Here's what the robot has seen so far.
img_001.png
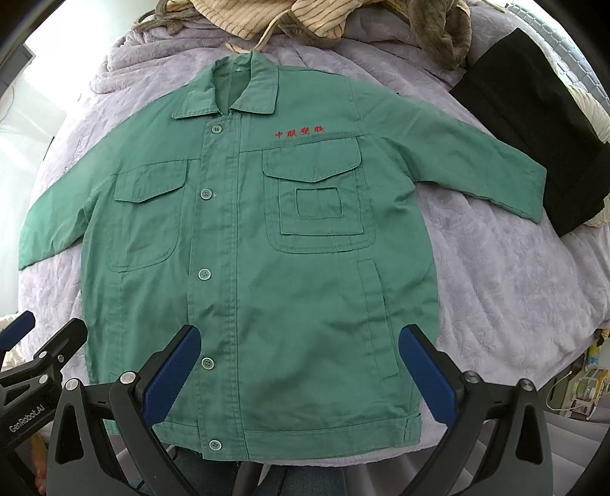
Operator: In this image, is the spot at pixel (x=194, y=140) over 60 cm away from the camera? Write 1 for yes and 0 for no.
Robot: 0
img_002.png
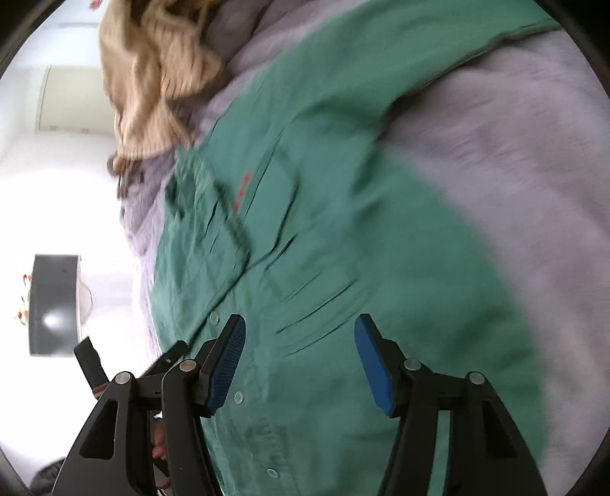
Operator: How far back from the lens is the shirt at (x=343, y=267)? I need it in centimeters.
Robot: 16.6
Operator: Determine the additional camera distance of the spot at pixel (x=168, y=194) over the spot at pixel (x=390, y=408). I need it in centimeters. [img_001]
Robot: 6.8
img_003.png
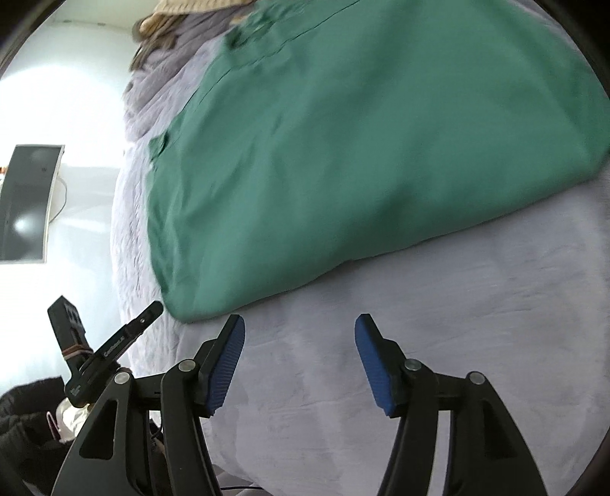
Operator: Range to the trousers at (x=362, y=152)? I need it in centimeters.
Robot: 13.7
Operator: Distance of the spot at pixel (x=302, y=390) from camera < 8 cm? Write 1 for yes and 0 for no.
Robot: 0
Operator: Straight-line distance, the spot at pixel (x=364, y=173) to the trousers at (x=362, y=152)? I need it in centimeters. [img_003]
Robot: 1.5
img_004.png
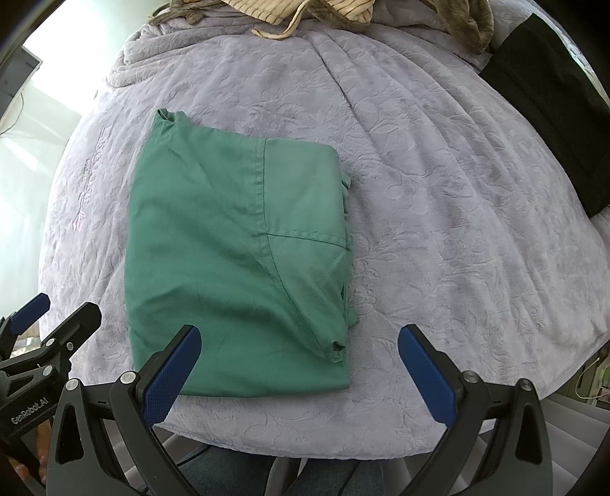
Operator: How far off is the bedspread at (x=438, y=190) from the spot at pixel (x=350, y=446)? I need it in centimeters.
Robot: 31.5
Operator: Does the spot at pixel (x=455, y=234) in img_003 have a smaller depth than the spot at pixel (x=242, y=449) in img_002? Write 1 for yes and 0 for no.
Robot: 1
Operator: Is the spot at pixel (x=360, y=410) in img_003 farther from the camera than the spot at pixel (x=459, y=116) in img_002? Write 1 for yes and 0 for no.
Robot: 1
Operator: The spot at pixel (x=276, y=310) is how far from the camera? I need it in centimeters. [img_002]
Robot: 20.3
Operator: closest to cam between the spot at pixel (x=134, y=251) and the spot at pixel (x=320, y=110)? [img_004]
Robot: spot at pixel (x=134, y=251)
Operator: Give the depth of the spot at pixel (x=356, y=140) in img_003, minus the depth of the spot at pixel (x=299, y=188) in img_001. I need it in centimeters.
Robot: -15.8
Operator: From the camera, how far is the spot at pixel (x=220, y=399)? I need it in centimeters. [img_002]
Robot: 7.0
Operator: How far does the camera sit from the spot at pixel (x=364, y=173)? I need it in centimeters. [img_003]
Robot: 13.7
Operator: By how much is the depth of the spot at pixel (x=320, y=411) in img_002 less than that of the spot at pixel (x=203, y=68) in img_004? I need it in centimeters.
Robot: 16.3
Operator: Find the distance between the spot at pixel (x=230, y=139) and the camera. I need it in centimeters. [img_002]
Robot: 26.9
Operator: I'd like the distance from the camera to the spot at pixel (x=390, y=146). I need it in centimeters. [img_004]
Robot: 25.8
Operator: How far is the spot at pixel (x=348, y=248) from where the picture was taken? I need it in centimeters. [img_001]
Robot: 27.6
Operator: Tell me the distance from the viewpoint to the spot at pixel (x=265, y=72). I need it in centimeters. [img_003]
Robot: 18.4
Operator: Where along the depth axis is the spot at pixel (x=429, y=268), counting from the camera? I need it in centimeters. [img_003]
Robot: 14.6
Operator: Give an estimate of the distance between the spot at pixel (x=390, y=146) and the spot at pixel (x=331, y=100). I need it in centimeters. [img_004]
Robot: 10.7
